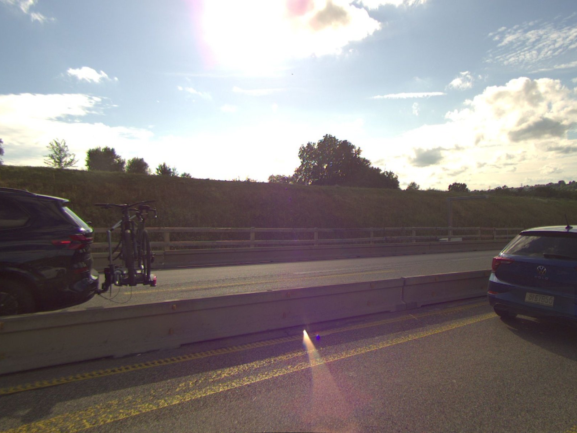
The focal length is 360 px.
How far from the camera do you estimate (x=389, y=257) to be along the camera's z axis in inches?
529

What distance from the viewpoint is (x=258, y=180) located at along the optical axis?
5962cm

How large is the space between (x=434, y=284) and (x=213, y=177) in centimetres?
5190

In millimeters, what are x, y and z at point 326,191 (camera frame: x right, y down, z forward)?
(6963, -4378, 64493)

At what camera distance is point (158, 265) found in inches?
196

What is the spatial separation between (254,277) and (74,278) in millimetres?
4656

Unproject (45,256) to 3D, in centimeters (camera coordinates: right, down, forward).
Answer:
(-287, 45, 424)

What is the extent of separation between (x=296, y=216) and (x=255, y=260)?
41.3 metres

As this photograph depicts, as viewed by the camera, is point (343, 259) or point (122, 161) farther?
point (122, 161)

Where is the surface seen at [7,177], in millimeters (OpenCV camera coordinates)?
(-31432, -4157, 40164)

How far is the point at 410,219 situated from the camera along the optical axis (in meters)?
65.8

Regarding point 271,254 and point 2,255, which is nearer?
point 2,255

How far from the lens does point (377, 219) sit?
61.3 m

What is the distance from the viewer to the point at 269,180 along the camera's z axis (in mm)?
61634

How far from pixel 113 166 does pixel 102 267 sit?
58.0m

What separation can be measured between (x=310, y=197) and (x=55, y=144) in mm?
41058

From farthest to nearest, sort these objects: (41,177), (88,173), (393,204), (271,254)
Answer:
1. (393,204)
2. (88,173)
3. (41,177)
4. (271,254)

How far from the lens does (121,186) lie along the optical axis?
150 feet

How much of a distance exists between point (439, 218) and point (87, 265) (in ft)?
240

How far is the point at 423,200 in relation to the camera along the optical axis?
77048mm

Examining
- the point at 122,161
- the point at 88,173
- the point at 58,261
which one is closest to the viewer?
the point at 58,261

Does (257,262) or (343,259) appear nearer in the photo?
(257,262)

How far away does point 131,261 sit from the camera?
4776mm
